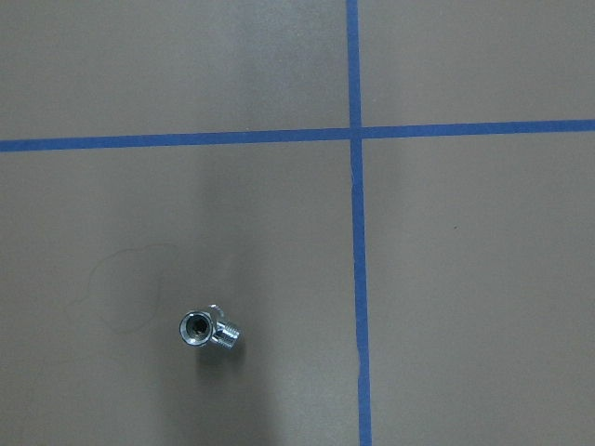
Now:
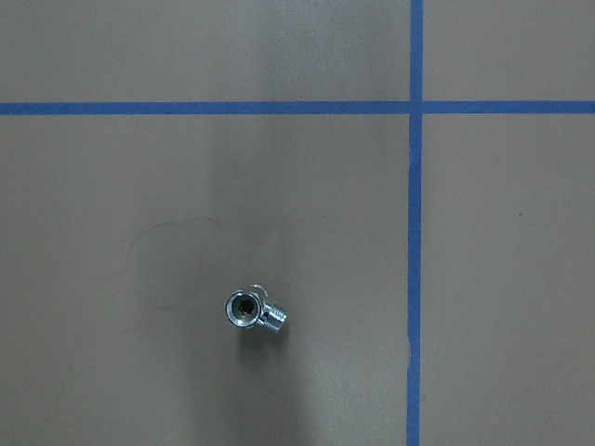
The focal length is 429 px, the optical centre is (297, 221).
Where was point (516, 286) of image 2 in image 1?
[454, 295]
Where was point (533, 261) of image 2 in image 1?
[468, 271]
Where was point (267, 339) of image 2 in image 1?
[224, 356]
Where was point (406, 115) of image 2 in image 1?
[347, 141]
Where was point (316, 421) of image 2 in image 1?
[274, 433]
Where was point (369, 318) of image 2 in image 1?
[321, 331]
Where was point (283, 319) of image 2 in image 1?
[236, 336]
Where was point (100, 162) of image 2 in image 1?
[60, 193]
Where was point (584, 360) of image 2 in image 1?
[520, 361]
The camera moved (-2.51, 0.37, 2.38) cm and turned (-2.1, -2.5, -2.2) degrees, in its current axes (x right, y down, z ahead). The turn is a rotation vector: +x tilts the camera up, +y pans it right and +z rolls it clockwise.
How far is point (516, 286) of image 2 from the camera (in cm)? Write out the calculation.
Match in image 1: (454, 295)
Lens distortion: small
Without the rotation = (454, 295) rotated by (2.1, 2.5, 2.2) degrees = (472, 286)
Disparity in x = 472 − 516 = -44 px
Pixels from centre = 472 − 297 = 175 px
Depth = (focal length × move right − pixels from centre × move ahead) / disparity = (429 × (-2.51) − 175 × 2.38) / (-44) = (-1076.79 − 416.5) / (-44) = -1493.29 / (-44) = 33.9 cm
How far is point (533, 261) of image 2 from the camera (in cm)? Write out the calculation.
Match in image 1: (468, 271)
Lens distortion: small
Without the rotation = (468, 271) rotated by (2.1, 2.5, 2.2) degrees = (488, 263)
Disparity in x = 488 − 533 = -45 px
Pixels from centre = 488 − 297 = 191 px
Depth = (focal length × move right − pixels from centre × move ahead) / disparity = (429 × (-2.51) − 191 × 2.38) / (-45) = (-1076.79 − 454.58) / (-45) = -1531.37 / (-45) = 34.0 cm
